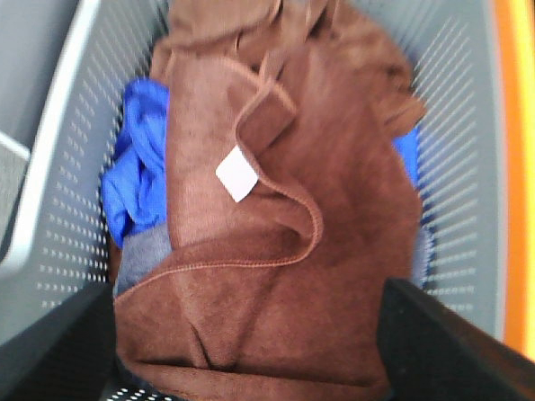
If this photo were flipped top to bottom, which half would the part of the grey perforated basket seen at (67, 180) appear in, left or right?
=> Left.
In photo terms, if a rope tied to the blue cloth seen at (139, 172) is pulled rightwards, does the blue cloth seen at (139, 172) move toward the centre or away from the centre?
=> Toward the centre.
